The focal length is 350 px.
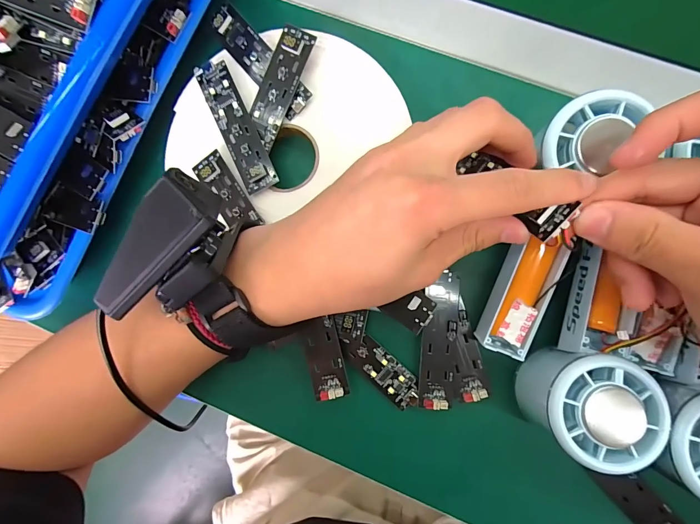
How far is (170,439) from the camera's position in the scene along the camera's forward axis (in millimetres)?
1156

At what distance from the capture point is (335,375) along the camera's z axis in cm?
23.3

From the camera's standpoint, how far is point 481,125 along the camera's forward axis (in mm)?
160

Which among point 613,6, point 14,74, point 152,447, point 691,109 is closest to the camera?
point 691,109

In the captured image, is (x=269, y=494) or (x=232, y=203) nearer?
(x=232, y=203)

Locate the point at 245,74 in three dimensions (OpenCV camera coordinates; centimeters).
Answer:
(-7.2, -12.9, 24.2)

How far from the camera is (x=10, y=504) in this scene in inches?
7.67

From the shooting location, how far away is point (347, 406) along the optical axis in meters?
0.245

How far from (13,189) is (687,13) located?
65.62 inches

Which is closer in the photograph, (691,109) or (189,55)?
(691,109)

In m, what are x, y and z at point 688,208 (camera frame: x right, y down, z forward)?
(0.154, -0.024, 0.160)

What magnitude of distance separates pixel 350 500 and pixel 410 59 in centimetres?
39.8

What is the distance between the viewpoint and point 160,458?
1.135m

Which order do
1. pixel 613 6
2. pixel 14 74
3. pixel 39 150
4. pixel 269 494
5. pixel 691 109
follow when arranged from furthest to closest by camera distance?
1. pixel 613 6
2. pixel 269 494
3. pixel 14 74
4. pixel 39 150
5. pixel 691 109

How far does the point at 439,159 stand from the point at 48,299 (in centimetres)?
27.8

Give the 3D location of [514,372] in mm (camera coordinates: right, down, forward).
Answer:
(109, 73, 232)

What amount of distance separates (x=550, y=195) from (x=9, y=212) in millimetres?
280

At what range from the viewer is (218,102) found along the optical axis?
0.239 metres

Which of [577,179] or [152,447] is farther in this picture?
[152,447]

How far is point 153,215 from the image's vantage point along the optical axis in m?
0.148

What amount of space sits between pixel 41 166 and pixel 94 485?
116.9cm

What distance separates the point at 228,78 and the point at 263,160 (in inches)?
2.38

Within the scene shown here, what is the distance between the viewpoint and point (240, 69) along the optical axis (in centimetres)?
24.2
